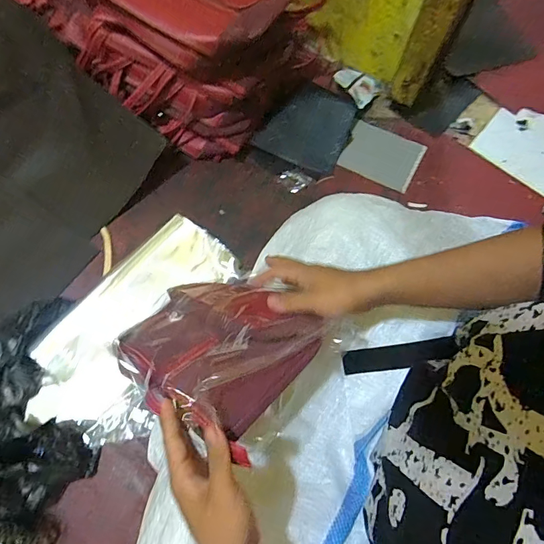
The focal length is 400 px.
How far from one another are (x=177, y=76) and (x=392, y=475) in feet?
2.378

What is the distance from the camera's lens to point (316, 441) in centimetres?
52.0

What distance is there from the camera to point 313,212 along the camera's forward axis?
643 millimetres

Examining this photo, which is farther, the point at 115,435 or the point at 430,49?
the point at 430,49

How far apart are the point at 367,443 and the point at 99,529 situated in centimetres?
44.7

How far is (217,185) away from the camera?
838 millimetres

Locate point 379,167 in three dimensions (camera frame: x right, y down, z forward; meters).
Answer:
(0.237, -0.229, 0.878)

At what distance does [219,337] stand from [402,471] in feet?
0.764

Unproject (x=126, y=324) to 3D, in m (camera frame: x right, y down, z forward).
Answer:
(-0.256, 0.093, 0.704)

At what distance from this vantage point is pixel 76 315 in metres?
0.714

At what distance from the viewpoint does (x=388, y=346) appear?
0.549 m

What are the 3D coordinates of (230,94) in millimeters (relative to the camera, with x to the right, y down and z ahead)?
(-78, -336, 757)

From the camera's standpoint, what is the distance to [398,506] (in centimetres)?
34.8

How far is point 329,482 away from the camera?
1.606 ft

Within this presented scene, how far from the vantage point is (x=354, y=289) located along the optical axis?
42.9 cm

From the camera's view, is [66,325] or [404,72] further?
[404,72]

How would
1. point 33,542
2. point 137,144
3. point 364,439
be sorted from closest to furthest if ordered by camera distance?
point 364,439, point 33,542, point 137,144

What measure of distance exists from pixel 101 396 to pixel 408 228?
572mm

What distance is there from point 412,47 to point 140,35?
50.4 cm

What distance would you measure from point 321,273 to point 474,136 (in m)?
0.708

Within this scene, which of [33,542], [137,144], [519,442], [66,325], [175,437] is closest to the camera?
[519,442]

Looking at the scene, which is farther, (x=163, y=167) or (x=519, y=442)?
(x=163, y=167)

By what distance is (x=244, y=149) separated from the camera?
848 mm
